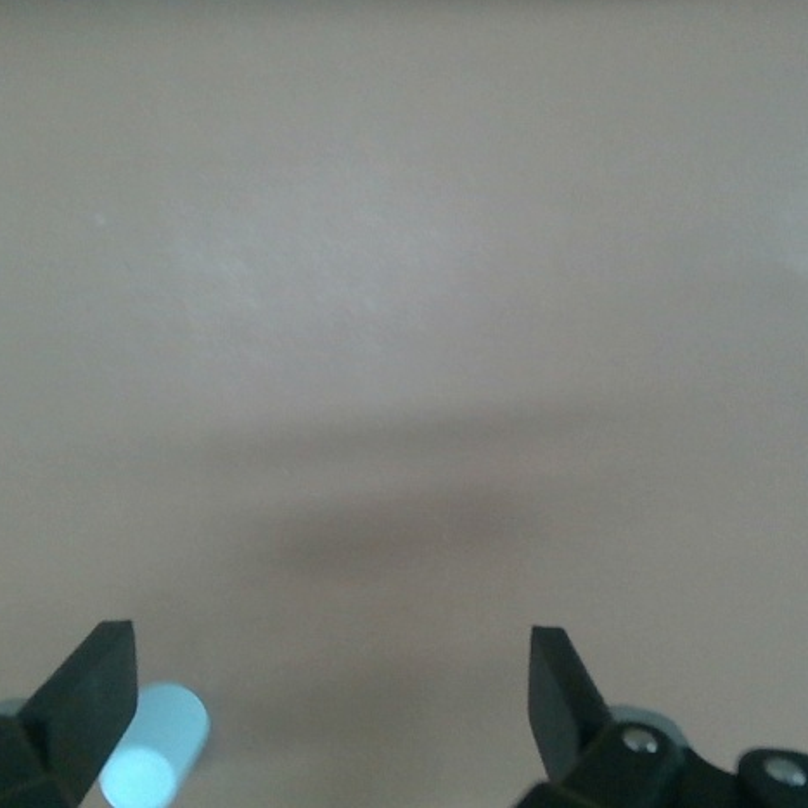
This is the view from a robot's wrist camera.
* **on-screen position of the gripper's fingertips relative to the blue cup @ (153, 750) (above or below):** above
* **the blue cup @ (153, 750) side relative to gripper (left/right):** left
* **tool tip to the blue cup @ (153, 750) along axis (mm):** 280
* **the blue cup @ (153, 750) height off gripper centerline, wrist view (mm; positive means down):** 223
